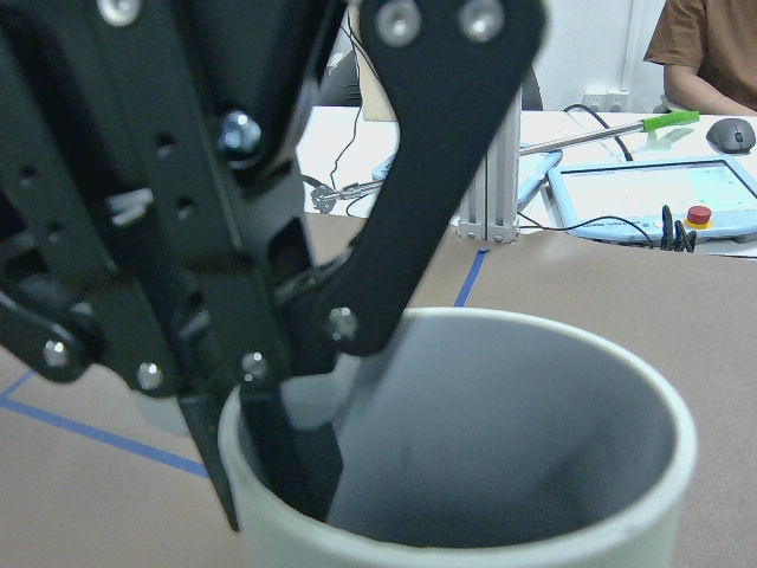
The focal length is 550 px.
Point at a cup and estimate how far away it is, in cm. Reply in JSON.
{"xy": [509, 440], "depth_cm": 15.6}
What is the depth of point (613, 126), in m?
1.120
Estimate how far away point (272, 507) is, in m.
0.096
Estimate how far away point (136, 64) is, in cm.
7.6
